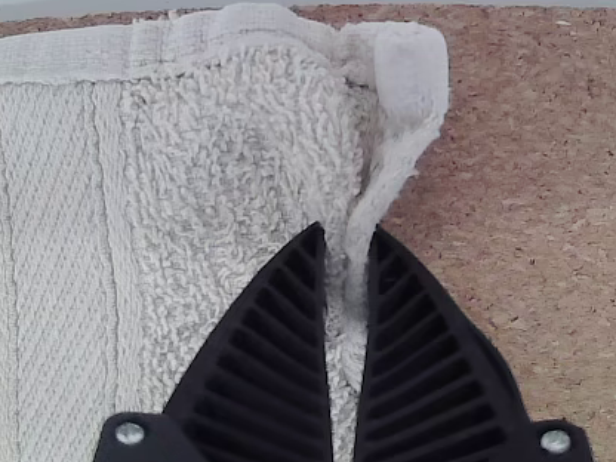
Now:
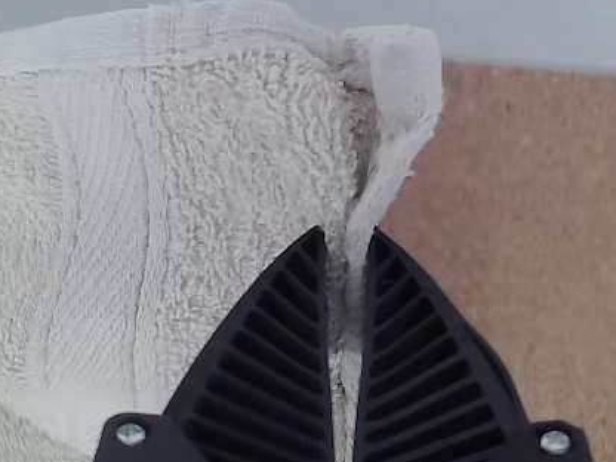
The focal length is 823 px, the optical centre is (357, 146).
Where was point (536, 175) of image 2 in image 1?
out of view
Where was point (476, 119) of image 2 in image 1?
[535, 114]
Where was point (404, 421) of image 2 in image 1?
on the gripper
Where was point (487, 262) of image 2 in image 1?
[576, 371]
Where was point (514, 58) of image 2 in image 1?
out of view
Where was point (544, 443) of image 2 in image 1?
on the gripper
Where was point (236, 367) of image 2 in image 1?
on the gripper
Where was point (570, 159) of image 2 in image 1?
out of view
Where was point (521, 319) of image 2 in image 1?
out of view
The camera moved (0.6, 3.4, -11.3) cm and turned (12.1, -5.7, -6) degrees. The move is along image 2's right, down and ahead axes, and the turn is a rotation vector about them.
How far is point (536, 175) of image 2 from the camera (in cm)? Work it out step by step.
Match in image 1: out of view, so can't triangulate
Depth by eye ~ 23.0 cm
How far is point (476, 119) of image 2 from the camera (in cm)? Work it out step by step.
Match in image 1: (535, 114)
Lens distortion: small
With the camera's turn undone = (535, 114) rotated by (-12.1, 5.7, 6) degrees = (620, 315)
Parallax in y = 315 - 119 = 196 px
Pixels from centre = 315 - 146 = 169 px
Depth = (focal length * move down - pixels from centre * move ahead) / parallax = (823 * 3.4 - 169 * (-11.3)) / 196 = (2798.2 - (-1909.7)) / 196 = 4707.9 / 196 = 24.0 cm
